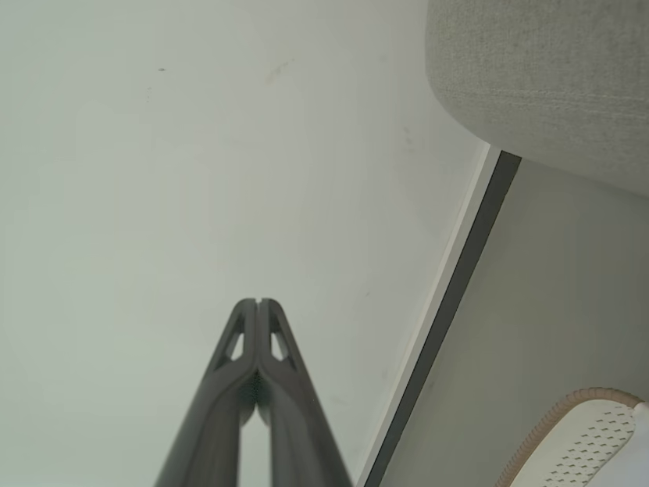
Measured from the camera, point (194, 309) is 69.2 cm away.
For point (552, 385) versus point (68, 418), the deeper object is point (68, 418).
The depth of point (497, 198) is 73.9 cm.
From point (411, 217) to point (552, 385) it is 34.2 cm.
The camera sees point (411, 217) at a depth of 72.1 cm.
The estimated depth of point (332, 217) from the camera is 68.5 cm.
